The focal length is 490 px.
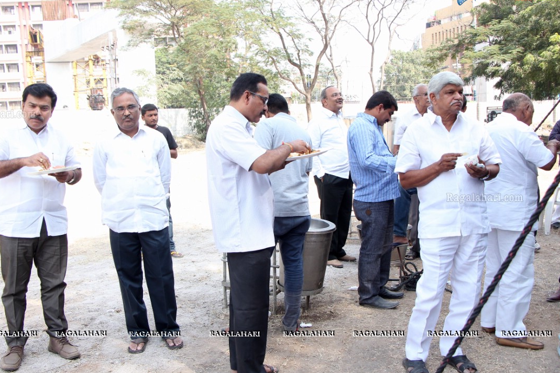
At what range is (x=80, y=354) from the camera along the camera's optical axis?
3.75 metres

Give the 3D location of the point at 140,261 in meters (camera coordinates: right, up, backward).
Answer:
(-1.11, -0.60, -3.83)

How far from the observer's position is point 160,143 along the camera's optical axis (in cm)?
401

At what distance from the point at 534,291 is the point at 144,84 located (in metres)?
25.0

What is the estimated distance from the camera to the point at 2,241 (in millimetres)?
3475

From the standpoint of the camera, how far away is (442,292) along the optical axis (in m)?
3.28

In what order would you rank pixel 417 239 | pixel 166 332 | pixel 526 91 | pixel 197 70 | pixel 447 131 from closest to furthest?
pixel 447 131 < pixel 166 332 < pixel 417 239 < pixel 526 91 < pixel 197 70

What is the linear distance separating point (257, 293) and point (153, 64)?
25.8 metres

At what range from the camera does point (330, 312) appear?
4.57m

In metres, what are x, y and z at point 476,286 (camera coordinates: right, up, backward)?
(1.29, -0.65, -3.22)

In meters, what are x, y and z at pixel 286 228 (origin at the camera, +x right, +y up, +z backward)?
(0.05, -0.33, -3.87)

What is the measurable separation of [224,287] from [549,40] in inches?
716

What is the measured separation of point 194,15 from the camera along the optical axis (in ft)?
89.5

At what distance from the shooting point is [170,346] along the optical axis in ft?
12.6

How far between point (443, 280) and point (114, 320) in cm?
293

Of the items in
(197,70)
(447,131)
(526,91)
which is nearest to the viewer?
(447,131)

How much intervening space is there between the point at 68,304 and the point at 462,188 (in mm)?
3895

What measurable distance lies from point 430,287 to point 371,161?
4.61 ft

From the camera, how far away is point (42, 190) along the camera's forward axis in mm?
3557

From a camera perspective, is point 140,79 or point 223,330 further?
point 140,79

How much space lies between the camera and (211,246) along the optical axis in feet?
23.6

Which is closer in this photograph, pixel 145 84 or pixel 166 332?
pixel 166 332
